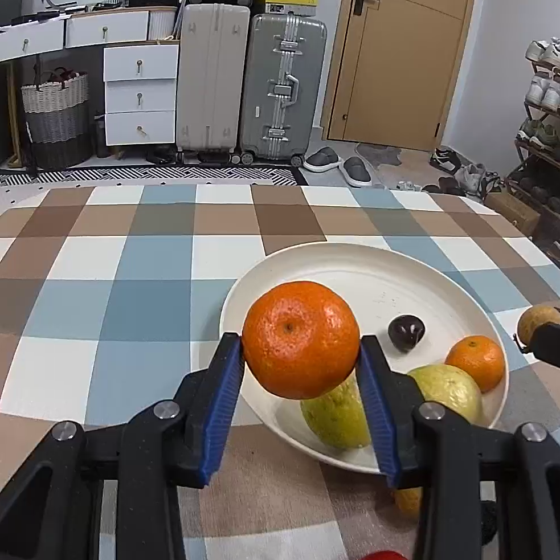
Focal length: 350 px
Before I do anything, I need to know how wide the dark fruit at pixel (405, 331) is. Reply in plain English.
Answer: The dark fruit at pixel (405, 331) is roughly 25 millimetres across.
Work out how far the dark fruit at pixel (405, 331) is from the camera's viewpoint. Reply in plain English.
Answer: The dark fruit at pixel (405, 331) has a depth from the camera of 225 millimetres.
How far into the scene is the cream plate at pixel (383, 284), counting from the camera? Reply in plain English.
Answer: From the look of it, the cream plate at pixel (383, 284) is 293 millimetres from the camera.
